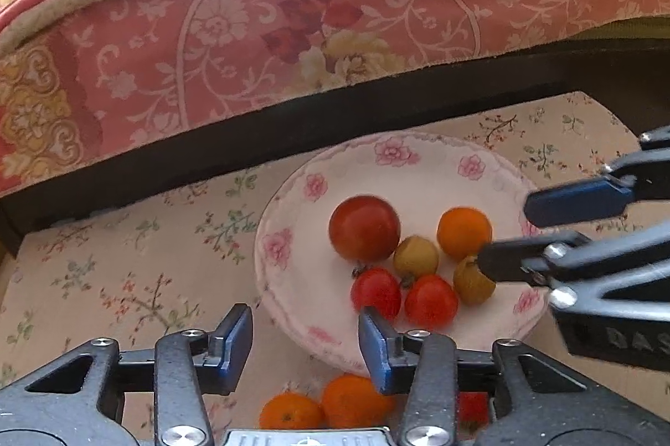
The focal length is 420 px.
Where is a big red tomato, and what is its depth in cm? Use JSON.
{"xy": [365, 228], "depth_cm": 23.2}
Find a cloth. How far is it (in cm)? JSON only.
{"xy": [116, 266], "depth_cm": 29.2}
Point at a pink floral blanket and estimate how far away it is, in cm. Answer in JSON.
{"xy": [309, 29], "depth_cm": 29.0}
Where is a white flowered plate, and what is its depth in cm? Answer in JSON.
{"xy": [293, 233], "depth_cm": 26.6}
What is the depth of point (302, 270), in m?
0.25
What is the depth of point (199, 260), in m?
0.29
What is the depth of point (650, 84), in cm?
36.4
